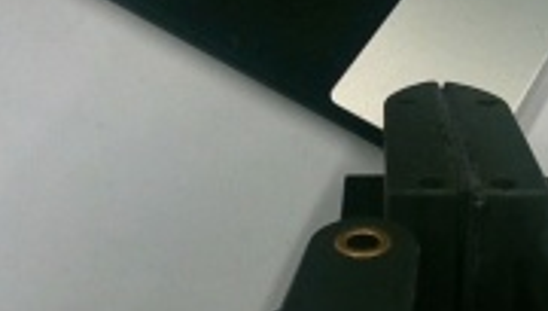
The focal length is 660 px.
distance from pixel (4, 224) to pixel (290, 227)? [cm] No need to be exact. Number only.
4
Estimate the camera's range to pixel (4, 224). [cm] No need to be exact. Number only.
11
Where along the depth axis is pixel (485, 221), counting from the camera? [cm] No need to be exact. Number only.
8
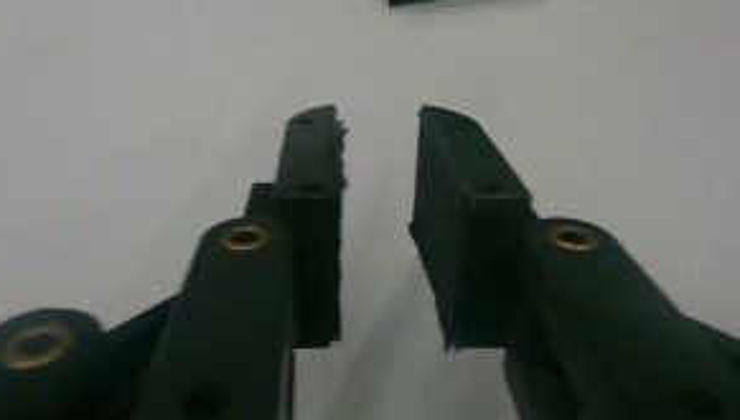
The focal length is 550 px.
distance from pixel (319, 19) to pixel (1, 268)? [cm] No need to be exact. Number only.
12
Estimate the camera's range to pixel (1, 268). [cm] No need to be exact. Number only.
13
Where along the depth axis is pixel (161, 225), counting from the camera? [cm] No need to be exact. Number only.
14
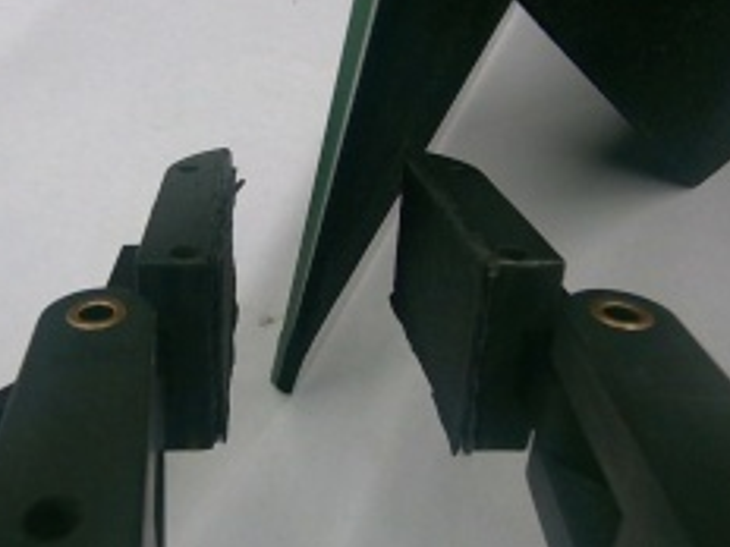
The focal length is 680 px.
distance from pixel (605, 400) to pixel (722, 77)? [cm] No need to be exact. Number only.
12
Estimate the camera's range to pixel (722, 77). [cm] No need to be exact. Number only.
16
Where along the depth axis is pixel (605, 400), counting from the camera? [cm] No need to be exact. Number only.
7
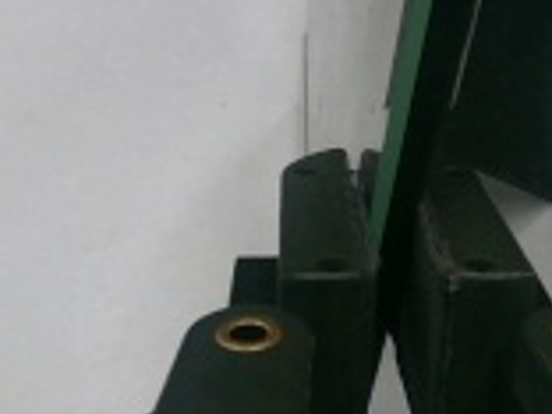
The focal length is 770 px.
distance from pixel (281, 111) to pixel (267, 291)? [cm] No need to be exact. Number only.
18
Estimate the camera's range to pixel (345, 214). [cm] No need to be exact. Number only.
10
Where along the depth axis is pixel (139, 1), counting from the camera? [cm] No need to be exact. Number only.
34
